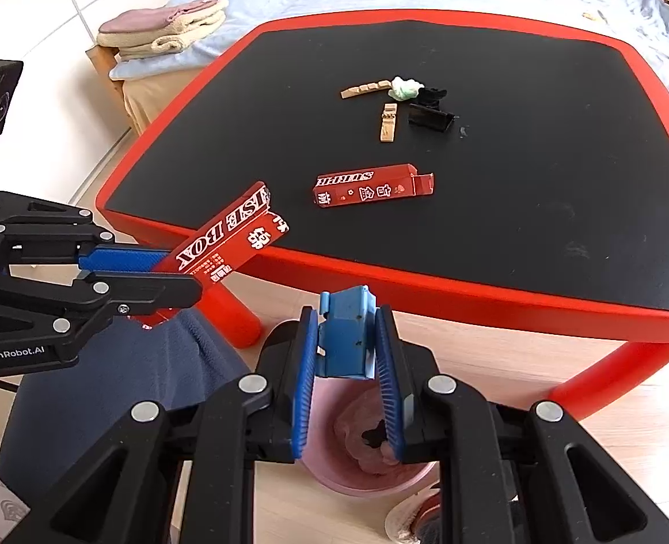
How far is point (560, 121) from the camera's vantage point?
0.281 metres

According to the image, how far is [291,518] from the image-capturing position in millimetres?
553

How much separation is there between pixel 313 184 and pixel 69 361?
9.55 inches

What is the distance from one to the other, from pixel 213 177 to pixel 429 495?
0.553 metres

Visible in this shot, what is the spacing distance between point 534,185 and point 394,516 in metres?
0.547

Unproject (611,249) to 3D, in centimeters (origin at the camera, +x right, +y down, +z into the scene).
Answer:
(20.7, -1.0, 20.6)

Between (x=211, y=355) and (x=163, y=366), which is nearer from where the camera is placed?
(x=163, y=366)

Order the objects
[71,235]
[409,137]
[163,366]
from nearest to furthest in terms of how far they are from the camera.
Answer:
[71,235]
[163,366]
[409,137]

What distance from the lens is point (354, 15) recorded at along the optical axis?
0.508 metres

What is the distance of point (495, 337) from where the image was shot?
0.650 metres

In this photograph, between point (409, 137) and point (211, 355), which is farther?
point (211, 355)

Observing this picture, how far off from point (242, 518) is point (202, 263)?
0.410 ft

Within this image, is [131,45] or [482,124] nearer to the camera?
[482,124]

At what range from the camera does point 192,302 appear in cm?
15.6

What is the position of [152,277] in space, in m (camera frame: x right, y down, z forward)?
(-0.079, 0.004, 0.139)

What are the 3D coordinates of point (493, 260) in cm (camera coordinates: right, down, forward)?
(11.0, -0.6, 22.9)

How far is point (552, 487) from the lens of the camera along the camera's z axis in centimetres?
4.9

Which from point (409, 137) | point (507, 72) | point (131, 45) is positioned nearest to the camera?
point (409, 137)

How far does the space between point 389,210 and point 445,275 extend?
72 mm

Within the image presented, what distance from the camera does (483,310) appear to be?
229mm

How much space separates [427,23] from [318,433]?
2.226 feet

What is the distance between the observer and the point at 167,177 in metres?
0.361

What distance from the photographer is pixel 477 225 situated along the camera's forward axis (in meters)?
0.245
